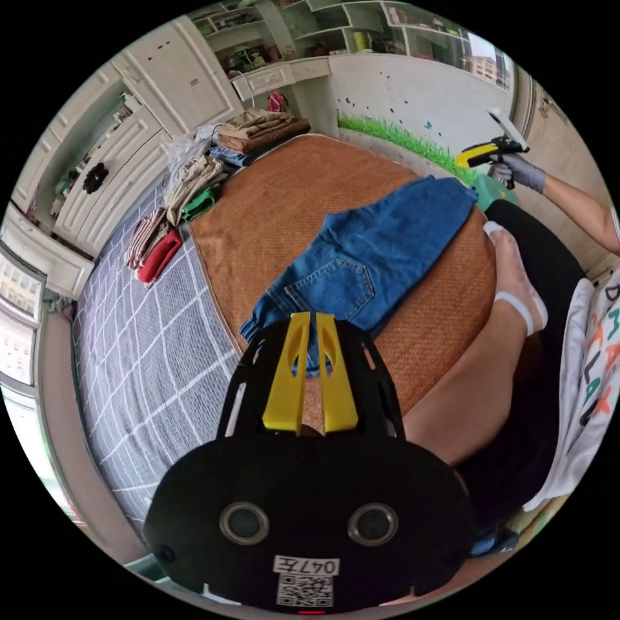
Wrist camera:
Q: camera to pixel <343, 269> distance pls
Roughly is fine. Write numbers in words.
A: Fifteen inches.
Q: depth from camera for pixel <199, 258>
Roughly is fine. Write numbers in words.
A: Twenty-one inches.
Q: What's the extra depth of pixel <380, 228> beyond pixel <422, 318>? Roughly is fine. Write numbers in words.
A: Three inches.
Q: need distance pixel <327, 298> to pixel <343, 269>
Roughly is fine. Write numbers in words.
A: Three inches.
